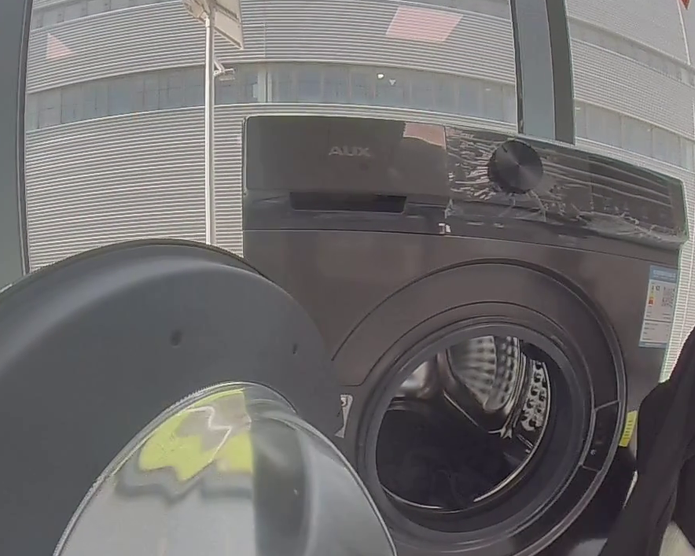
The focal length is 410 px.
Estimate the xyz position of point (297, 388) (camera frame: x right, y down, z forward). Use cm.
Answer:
(-4.0, 8.9, 32.1)

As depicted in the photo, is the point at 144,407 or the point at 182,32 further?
the point at 182,32

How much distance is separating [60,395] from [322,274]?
32.8 cm

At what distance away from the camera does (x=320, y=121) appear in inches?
17.37

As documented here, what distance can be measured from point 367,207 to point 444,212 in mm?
84

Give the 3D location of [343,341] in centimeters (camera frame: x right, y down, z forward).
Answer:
(-0.3, 7.0, 45.4)

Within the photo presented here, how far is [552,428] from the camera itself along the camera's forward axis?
562mm

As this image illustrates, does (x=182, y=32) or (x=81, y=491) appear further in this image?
(x=182, y=32)

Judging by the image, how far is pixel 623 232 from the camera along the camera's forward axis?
493mm

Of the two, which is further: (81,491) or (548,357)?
(548,357)

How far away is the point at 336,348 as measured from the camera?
45.3 cm

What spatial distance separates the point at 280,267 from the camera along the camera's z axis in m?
0.44

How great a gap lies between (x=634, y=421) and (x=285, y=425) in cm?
54.5

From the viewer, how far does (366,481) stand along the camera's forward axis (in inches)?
18.49

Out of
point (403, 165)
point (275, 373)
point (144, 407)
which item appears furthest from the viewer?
point (403, 165)

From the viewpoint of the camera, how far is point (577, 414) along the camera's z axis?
20.20 inches

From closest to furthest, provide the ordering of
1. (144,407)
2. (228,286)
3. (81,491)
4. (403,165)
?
1. (81,491)
2. (144,407)
3. (228,286)
4. (403,165)

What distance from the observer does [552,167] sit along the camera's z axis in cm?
47.9

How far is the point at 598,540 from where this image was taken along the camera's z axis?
1.762 ft

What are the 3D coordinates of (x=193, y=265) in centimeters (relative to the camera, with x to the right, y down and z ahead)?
(-8.1, -0.9, 21.1)

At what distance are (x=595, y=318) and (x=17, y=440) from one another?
0.59 meters

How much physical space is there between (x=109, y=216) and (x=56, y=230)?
0.17 metres

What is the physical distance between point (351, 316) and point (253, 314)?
20.4cm
